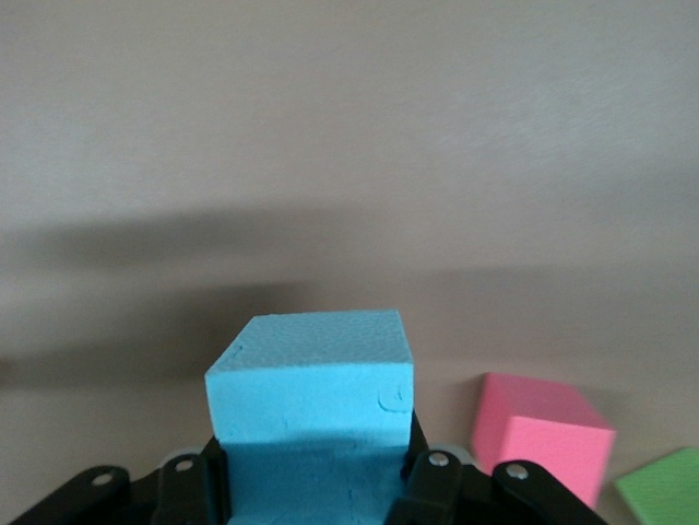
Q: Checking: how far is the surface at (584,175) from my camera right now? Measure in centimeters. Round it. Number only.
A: 27
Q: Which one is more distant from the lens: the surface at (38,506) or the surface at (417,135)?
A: surface at (417,135)
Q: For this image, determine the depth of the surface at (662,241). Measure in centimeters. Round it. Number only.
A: 28
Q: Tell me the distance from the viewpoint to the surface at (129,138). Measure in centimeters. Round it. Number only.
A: 29
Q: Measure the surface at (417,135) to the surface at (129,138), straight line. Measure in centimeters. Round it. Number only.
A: 20
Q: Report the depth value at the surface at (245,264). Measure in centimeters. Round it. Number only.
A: 30
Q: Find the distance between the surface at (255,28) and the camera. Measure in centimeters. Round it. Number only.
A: 27
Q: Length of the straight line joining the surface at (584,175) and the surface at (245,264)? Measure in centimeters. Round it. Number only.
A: 24
